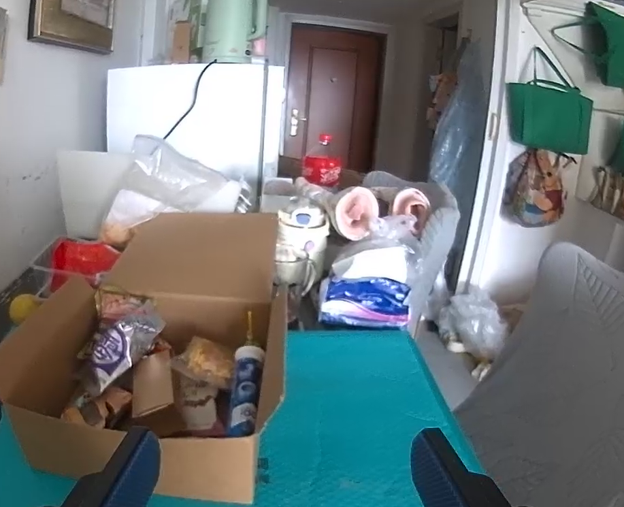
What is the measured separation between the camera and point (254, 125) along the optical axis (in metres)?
1.143

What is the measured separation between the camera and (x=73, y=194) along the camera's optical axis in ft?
2.278

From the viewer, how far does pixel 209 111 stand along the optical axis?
110.0cm

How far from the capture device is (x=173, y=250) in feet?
1.936

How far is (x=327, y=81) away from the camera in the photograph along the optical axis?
3813 millimetres

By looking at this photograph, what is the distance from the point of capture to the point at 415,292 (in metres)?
0.712

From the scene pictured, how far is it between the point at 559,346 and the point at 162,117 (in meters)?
1.086

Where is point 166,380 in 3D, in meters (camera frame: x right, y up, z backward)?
(-0.144, -0.123, -0.382)

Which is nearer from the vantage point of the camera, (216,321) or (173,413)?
(173,413)

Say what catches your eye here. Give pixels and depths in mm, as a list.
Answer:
- open cardboard box [199, 473]: 299 mm
- blue tube [246, 388]: 385 mm
- purple-and-white packet [114, 348]: 404 mm
- teal mat [349, 433]: 418 mm

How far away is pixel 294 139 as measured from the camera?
395.7cm

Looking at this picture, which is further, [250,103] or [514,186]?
[514,186]

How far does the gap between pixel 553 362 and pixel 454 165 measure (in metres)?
1.793

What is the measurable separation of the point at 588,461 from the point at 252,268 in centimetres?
51.9

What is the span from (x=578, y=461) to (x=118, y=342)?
22.86 inches

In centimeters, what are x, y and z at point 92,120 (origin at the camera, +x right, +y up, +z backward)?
(-66.1, 43.7, -112.8)

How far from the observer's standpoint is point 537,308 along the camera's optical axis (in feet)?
1.999

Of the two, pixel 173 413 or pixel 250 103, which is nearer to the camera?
pixel 173 413
